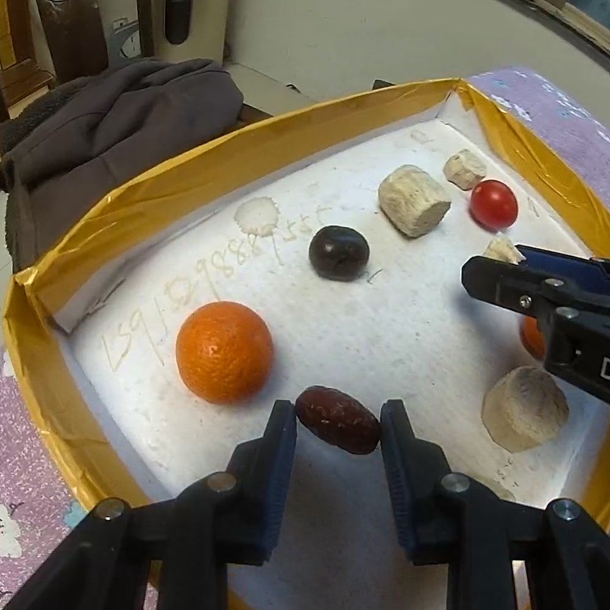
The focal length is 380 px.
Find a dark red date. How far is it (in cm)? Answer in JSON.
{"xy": [333, 415], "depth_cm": 11.5}
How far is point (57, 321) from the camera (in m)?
0.112
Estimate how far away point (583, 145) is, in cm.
36.0
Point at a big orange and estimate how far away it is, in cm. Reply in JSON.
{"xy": [225, 349], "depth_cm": 11.2}
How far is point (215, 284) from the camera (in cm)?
15.2
